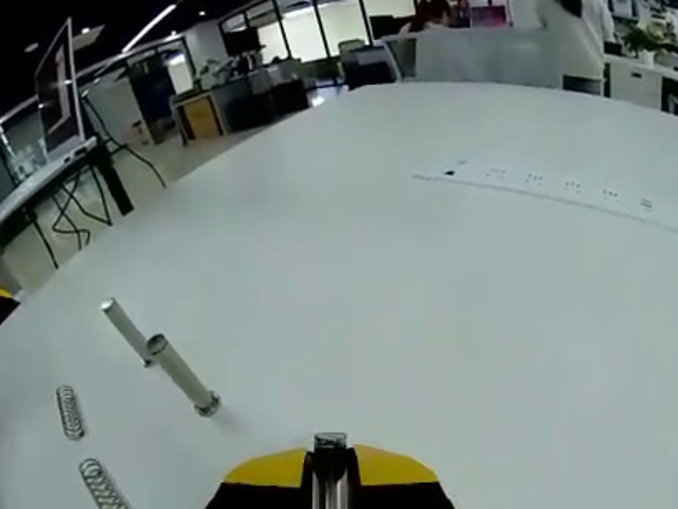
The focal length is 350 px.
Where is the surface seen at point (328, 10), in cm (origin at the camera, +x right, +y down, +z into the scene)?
(-9.9, -382.9, 454.4)

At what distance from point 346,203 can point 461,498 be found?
0.289m

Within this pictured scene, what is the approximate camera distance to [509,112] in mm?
553

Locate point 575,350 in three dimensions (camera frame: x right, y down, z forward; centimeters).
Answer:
(13.3, 4.8, 15.9)

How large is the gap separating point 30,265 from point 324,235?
3720 mm

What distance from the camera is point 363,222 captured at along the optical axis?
1.041ft

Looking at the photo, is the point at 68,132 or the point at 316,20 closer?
the point at 68,132

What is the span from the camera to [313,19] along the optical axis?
15.315 ft

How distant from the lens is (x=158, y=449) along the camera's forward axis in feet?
0.529

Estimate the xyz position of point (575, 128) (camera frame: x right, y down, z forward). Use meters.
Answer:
(0.379, -0.213, 0.447)

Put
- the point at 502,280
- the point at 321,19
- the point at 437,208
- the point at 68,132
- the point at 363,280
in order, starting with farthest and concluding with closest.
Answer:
the point at 321,19, the point at 68,132, the point at 437,208, the point at 363,280, the point at 502,280

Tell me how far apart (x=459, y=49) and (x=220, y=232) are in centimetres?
92.4

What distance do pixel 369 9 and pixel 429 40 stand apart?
453.1 cm

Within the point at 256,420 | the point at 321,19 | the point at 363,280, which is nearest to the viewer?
the point at 256,420

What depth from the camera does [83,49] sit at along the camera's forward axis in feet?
13.360

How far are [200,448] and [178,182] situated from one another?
56.9cm

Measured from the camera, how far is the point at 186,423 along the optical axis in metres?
0.176

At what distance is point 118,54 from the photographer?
449.9cm

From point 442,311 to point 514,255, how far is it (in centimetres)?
7.9

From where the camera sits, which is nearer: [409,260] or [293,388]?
[293,388]

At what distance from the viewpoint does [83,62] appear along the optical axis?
164.65 inches

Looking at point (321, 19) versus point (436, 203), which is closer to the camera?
point (436, 203)

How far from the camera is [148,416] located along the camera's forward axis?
183 mm
